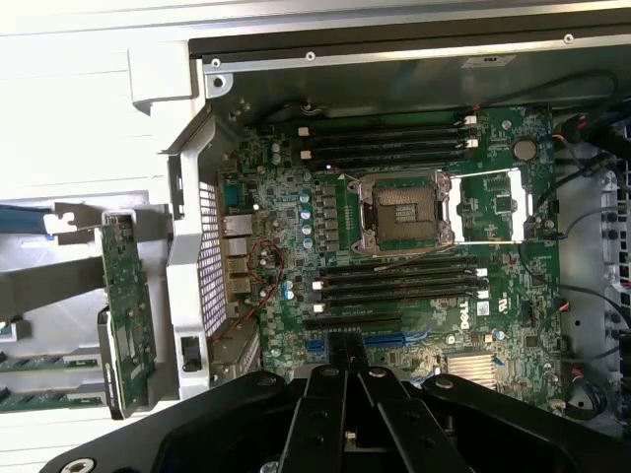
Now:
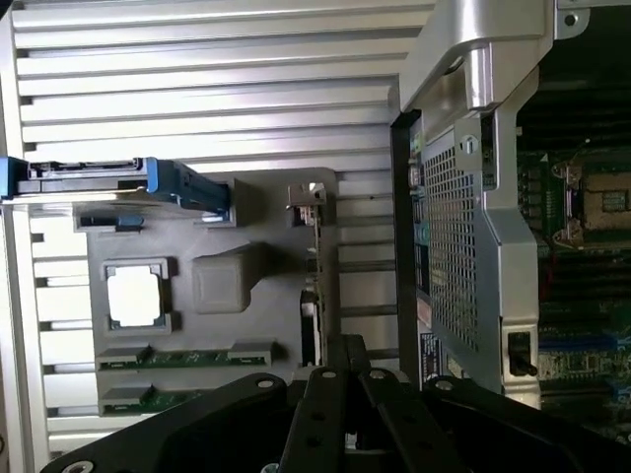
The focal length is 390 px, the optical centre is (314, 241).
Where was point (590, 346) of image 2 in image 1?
[388, 343]
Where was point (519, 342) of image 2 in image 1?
[191, 344]
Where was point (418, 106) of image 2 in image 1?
hidden
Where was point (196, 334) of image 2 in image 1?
[46, 340]
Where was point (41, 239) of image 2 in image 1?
out of view
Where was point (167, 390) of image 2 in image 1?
[21, 392]
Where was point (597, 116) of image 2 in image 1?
[387, 138]
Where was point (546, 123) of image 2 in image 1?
[341, 145]
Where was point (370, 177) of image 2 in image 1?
hidden
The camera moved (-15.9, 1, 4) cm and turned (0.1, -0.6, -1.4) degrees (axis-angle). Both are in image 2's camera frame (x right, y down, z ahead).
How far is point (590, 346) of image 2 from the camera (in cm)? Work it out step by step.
Same point in image 1: (388, 343)
Lens distortion: small
Corrected for the turn = (388, 343) rotated by (-0.1, 0.6, 1.4) degrees = (390, 346)
Shift in x = 390 - 590 = -200 px
Pixels from centre = 390 - 314 = 76 px
Depth = (focal length × move right - pixels from centre × move ahead) / shift = (390 × (-15.9) - 76 × 4) / (-200) = (-6201 - 304) / (-200) = -6505 / (-200) = 32.5 cm
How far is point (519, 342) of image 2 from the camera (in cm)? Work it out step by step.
Same point in image 1: (191, 344)
Lens distortion: small
Corrected for the turn = (191, 344) rotated by (-0.1, 0.6, 1.4) degrees = (193, 341)
Shift in x = 193 - 519 = -326 px
Pixels from centre = 193 - 314 = -121 px
Depth = (focal length × move right - pixels from centre × move ahead) / shift = (390 × (-15.9) - (-121) × 4) / (-326) = (-6201 - (-484)) / (-326) = -5717 / (-326) = 17.5 cm
